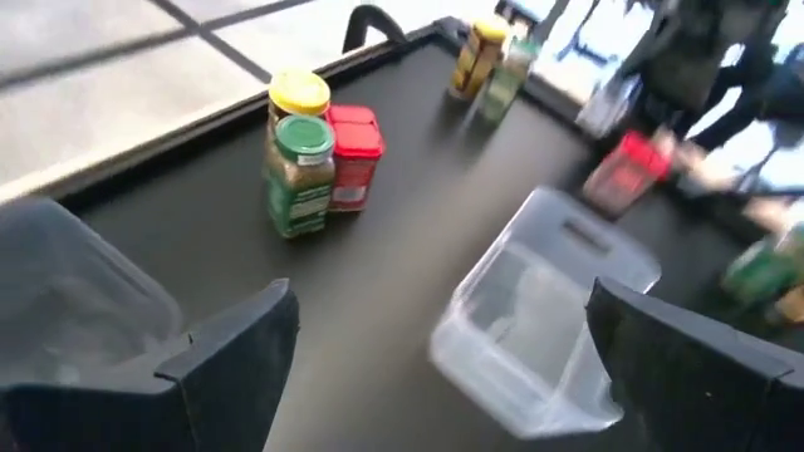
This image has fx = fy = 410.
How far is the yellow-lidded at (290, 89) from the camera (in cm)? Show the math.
Real span ≈ 4.9 cm
Edge pixels: (269, 87), (329, 94)
Span in pixels = √((329 − 269)² + (94 − 87)²) = 60 px
Depth = focal length × real span / span in pixels = 410 × 4.9 / 60 = 33.5 cm
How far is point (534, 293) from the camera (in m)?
0.42
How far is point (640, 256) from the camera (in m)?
0.39
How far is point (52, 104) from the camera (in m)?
1.40
